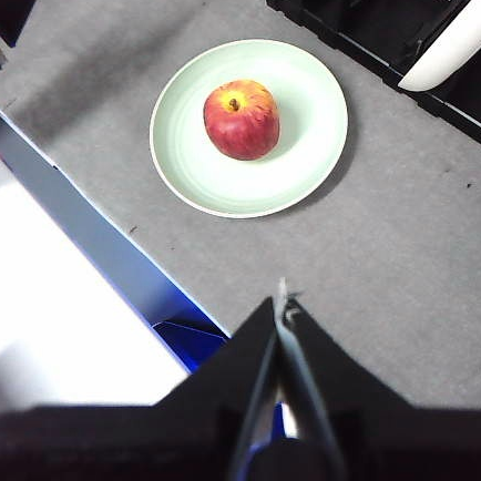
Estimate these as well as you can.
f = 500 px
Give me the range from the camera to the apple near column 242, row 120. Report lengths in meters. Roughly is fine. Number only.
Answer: 0.45
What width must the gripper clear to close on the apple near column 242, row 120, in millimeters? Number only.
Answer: 69
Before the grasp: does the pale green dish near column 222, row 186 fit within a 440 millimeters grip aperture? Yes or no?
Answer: yes
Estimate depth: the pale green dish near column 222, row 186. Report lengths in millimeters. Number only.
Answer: 498
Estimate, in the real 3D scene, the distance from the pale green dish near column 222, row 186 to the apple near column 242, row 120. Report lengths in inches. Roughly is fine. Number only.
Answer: 3
